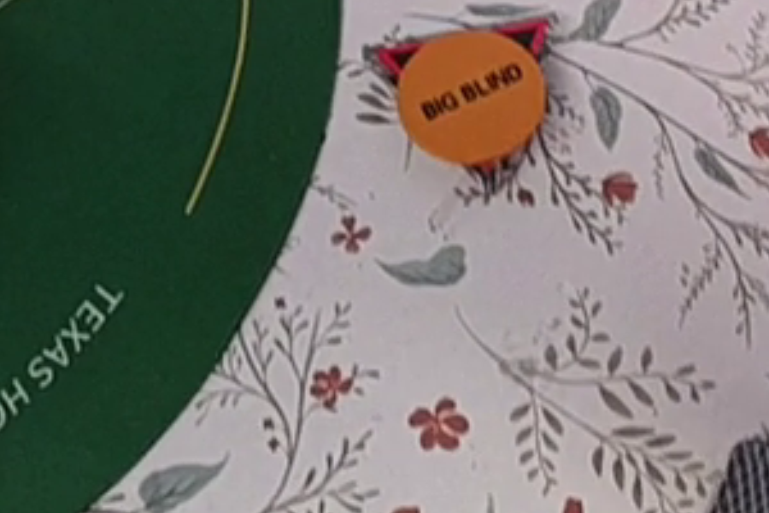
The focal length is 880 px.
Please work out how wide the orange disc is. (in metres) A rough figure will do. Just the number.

0.05

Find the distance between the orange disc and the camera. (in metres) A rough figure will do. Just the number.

0.28

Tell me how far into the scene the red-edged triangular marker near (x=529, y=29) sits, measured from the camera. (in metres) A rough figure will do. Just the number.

0.28

